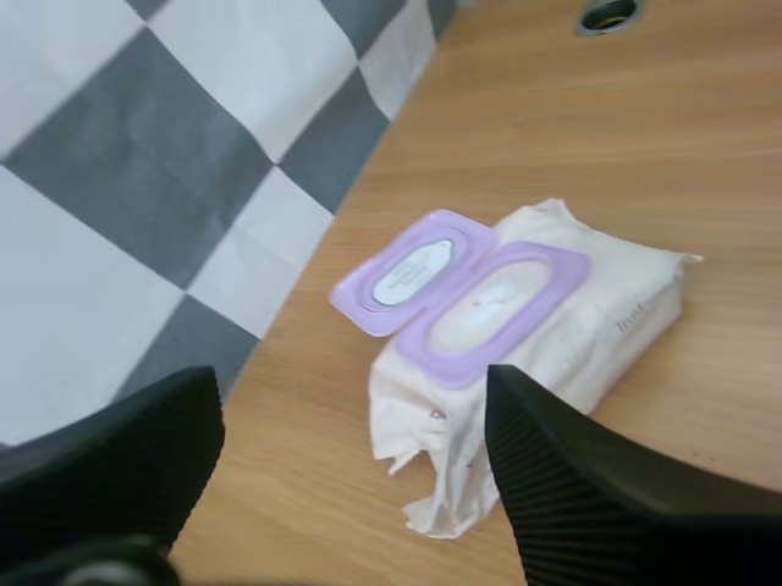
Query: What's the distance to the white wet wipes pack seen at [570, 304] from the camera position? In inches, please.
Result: 9.6 inches.
